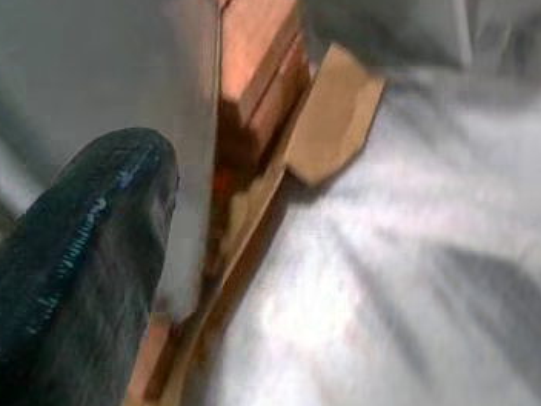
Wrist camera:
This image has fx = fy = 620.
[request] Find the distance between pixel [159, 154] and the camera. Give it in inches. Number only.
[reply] 3.9
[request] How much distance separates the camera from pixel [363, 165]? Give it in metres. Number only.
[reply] 0.946
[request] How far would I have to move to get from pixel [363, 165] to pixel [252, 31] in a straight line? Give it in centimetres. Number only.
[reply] 26.5
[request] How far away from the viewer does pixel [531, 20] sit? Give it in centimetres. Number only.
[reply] 104.4
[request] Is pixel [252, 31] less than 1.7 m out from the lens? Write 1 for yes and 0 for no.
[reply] 1
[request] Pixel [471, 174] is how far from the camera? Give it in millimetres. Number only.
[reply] 916
